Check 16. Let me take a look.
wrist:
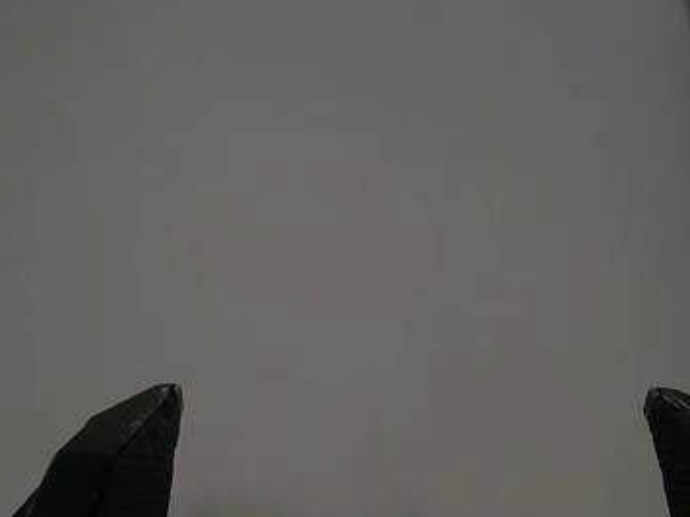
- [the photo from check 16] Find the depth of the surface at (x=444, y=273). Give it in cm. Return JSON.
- {"estimate_cm": 32.9}
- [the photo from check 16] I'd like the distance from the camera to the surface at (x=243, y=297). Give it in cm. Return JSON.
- {"estimate_cm": 32.0}
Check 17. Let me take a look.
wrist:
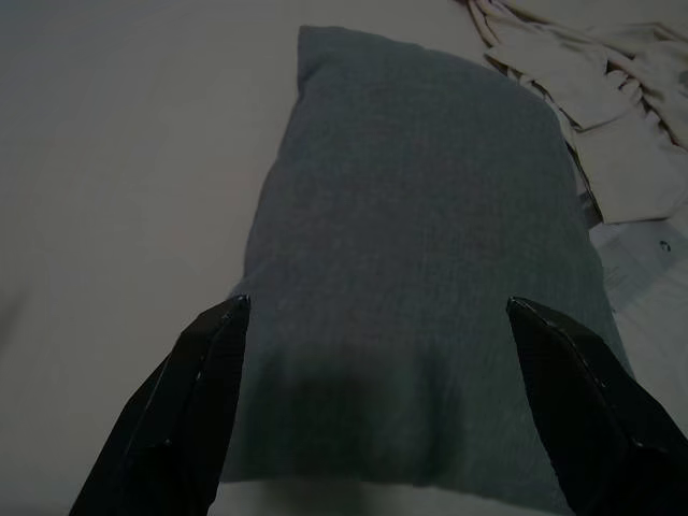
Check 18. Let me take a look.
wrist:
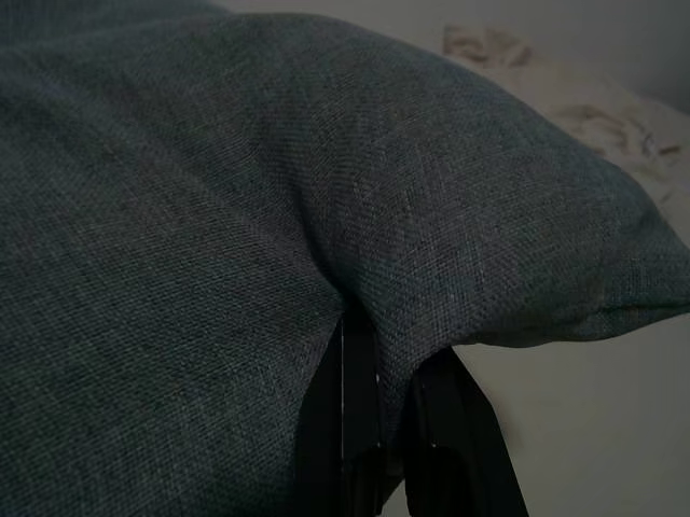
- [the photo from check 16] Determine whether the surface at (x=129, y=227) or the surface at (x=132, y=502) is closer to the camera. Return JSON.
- {"estimate": "surface at (x=132, y=502)"}
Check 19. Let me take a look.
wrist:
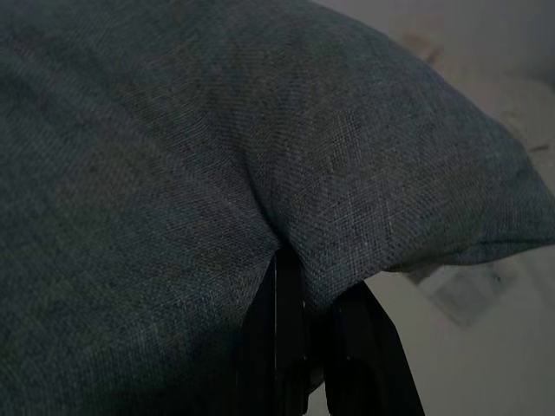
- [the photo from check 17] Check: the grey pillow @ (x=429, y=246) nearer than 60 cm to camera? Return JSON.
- {"estimate": true}
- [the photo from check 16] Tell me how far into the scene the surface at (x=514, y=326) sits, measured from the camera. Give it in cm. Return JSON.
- {"estimate_cm": 31.3}
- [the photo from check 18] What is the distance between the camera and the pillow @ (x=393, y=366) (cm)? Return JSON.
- {"estimate_cm": 7.7}
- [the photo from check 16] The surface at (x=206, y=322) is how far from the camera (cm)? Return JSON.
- {"estimate_cm": 31.2}
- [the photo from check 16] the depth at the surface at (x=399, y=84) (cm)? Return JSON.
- {"estimate_cm": 40.3}
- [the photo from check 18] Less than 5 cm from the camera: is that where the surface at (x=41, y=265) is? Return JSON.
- {"estimate": false}
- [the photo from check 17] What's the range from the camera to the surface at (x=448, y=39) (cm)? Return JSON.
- {"estimate_cm": 57.9}
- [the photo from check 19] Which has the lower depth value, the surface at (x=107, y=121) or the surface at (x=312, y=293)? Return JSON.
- {"estimate": "surface at (x=312, y=293)"}
